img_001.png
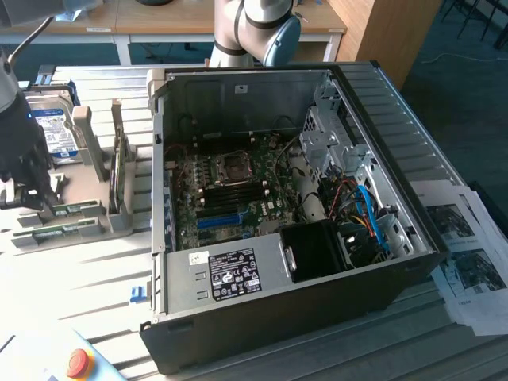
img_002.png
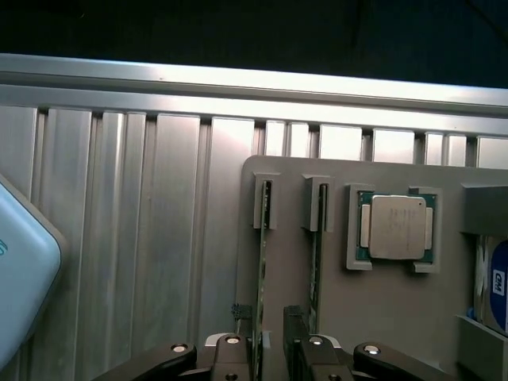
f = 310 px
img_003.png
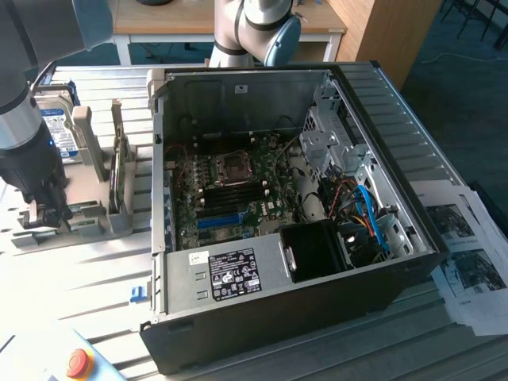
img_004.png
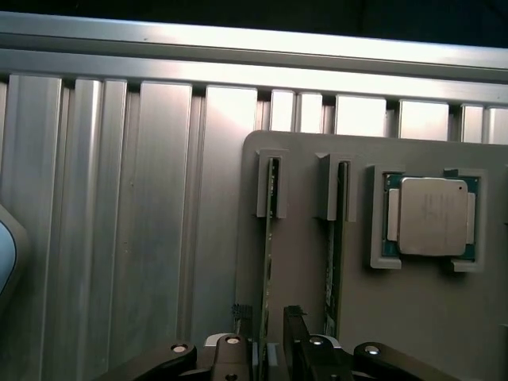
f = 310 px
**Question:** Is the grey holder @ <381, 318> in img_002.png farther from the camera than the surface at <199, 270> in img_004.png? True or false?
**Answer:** true

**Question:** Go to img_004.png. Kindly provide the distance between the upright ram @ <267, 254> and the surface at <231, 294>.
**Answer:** around 4.1 cm

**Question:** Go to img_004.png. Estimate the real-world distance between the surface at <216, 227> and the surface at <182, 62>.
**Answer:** around 10.3 cm

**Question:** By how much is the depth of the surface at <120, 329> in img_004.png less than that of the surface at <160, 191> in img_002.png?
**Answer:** 4.1 cm

